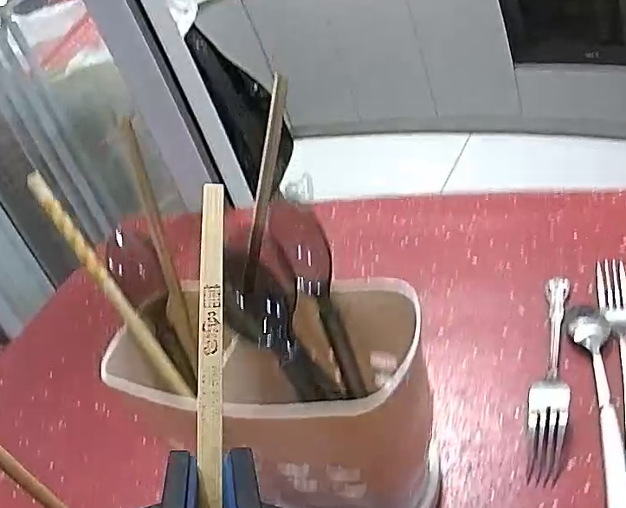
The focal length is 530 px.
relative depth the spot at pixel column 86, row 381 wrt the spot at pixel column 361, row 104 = -168.9 centimetres.
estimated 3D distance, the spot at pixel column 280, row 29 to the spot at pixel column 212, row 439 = 221.3 centimetres.
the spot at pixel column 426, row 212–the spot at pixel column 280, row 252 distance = 31.9 centimetres.
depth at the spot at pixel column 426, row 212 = 54.7 centimetres.
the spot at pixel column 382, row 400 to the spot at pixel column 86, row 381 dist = 37.4 centimetres.
